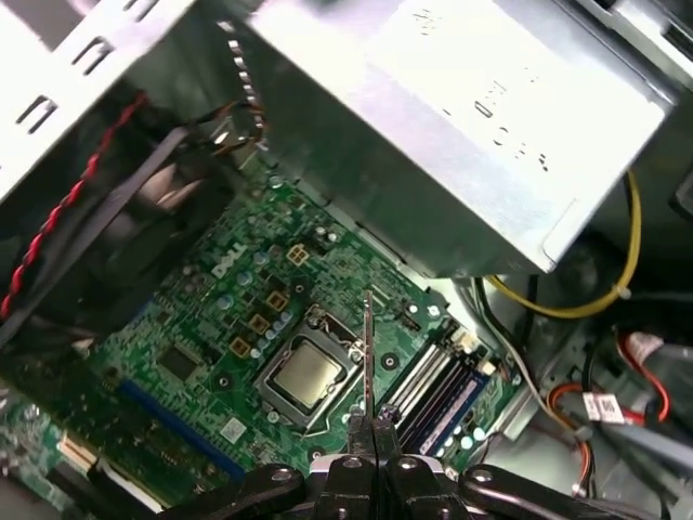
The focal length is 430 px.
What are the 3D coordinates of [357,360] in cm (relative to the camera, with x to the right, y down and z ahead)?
(0.8, 6.0, 27.4)

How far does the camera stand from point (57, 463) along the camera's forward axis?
0.256 m

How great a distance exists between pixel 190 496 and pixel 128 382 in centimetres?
8.8

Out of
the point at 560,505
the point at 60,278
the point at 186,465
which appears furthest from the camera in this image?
the point at 186,465

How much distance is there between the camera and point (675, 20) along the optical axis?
0.460 feet

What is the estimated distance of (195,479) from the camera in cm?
22.5

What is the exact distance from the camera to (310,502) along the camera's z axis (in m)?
0.105

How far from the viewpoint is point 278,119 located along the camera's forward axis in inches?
8.07

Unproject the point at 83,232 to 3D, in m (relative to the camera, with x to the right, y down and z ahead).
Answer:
(-0.079, -0.010, 0.129)

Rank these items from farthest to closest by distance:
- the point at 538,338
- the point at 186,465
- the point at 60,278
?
the point at 538,338 → the point at 186,465 → the point at 60,278

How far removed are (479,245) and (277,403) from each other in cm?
16.6

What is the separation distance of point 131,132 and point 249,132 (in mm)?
108

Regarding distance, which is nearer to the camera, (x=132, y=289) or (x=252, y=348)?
(x=132, y=289)

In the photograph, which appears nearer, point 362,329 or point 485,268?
point 485,268

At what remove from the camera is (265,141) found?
26.5cm

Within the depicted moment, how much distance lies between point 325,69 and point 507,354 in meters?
0.222

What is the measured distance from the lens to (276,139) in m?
0.243

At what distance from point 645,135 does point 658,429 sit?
0.149 meters

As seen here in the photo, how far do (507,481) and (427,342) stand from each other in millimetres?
176

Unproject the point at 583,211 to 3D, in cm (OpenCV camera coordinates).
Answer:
(8.1, -1.8, 14.4)

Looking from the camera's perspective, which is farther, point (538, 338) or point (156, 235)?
point (538, 338)

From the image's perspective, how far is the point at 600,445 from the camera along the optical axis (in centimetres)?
26.0

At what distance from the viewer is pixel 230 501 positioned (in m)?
0.091
